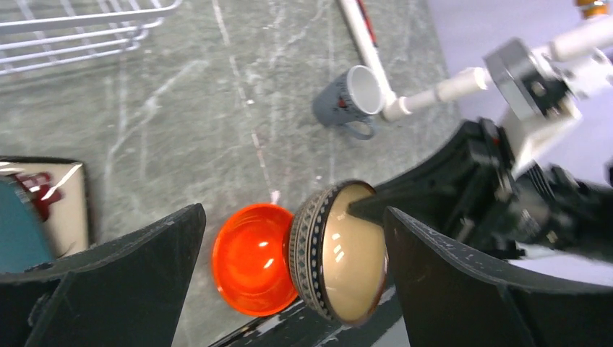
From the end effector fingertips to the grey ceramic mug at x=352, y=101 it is 28.0 centimeters.
